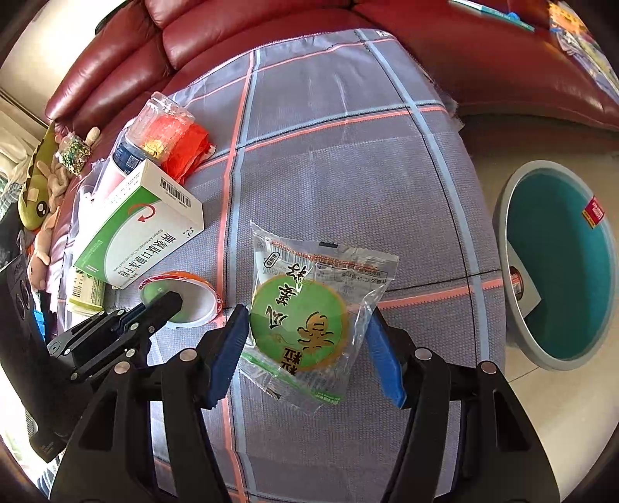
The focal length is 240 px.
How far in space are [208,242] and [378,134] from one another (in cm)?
16.0

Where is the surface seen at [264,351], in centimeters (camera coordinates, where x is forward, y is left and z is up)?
(10.9, 2.1, -5.0)

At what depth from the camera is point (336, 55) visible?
0.219 metres

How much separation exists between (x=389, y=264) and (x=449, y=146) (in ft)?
0.371

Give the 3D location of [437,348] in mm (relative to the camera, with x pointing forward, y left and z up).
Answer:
(112, -74, -56)

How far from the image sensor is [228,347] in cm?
8.6

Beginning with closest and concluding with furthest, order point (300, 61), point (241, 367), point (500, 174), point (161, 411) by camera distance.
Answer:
point (241, 367) < point (161, 411) < point (300, 61) < point (500, 174)

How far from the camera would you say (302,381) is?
0.106 metres

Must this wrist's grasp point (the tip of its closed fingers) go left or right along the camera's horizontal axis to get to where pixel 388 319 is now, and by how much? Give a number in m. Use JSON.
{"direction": "right", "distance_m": 0.045}

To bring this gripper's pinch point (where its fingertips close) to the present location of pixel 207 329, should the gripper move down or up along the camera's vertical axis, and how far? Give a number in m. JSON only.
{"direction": "down", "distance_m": 0.023}

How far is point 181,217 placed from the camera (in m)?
0.164

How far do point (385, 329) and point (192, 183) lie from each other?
216 millimetres

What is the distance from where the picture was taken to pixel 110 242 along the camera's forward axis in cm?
15.0

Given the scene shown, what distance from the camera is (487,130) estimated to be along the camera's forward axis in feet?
1.234

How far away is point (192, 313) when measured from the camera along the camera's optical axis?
0.151 m

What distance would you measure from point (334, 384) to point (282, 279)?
0.060 meters

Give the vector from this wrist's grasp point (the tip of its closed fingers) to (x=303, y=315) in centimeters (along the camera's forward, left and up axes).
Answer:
(-2.5, 0.2, 0.7)

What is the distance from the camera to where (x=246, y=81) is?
254 mm

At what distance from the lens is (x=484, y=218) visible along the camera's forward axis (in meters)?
0.122

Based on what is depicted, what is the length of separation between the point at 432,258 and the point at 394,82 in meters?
0.176

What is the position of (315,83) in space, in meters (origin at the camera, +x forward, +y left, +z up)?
(0.208, -0.010, 0.176)

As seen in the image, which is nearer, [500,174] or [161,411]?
[161,411]

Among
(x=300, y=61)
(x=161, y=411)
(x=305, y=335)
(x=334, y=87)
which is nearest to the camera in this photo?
(x=305, y=335)

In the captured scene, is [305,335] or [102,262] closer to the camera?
[305,335]

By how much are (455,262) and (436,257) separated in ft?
0.040

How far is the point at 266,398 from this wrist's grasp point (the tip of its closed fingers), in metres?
0.066

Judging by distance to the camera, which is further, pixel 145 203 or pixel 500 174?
pixel 500 174
